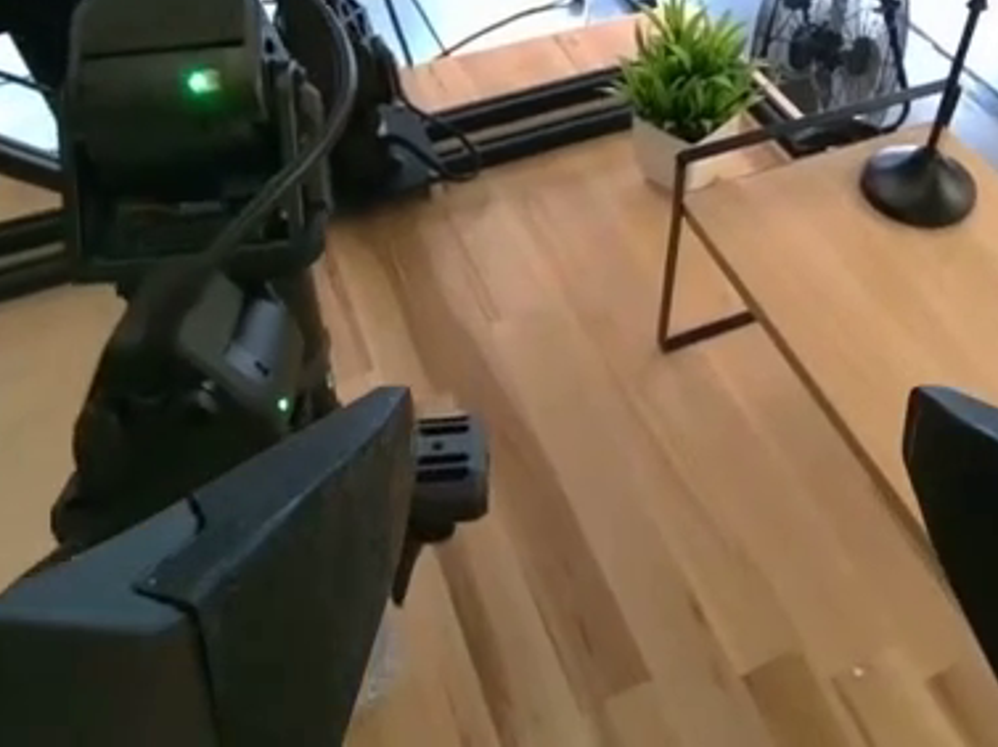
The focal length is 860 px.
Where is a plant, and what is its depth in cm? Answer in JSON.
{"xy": [689, 75], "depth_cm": 65.8}
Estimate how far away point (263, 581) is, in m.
0.067
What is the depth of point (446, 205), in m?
0.740
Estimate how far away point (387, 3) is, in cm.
257.8
